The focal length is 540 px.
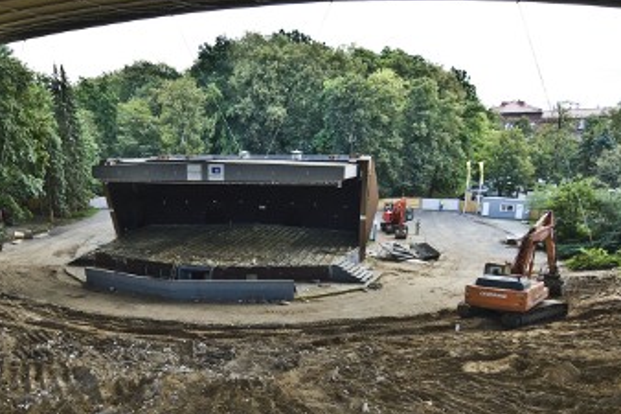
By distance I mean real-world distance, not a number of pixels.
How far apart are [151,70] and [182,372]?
159 feet

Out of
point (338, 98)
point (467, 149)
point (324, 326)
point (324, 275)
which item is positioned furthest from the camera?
point (467, 149)

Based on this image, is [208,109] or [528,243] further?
[208,109]

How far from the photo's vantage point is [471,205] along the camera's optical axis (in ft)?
129

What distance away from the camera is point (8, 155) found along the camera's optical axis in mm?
23209

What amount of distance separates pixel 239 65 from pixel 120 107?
388 inches

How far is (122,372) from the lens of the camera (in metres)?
8.54

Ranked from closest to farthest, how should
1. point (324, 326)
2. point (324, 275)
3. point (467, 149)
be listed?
point (324, 326)
point (324, 275)
point (467, 149)

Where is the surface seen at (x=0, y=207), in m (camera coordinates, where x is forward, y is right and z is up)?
(25.36, -15.60, 0.06)

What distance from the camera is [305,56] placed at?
40848mm

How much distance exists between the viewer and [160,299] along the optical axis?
49.2 feet

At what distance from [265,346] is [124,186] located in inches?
490

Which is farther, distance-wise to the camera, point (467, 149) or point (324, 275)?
point (467, 149)

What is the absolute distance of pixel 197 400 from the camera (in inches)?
290

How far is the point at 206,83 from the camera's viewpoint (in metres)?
46.5

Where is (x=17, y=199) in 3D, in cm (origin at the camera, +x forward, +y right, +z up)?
(2878, -1666, 47)

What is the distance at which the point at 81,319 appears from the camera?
12629mm

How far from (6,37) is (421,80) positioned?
30.6 meters

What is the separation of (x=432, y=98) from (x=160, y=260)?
28478 millimetres

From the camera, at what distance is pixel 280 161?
1879cm

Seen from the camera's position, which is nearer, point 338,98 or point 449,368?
point 449,368

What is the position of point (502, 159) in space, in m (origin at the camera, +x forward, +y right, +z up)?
(44.90, 14.46, 3.37)

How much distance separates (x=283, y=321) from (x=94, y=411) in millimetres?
6975
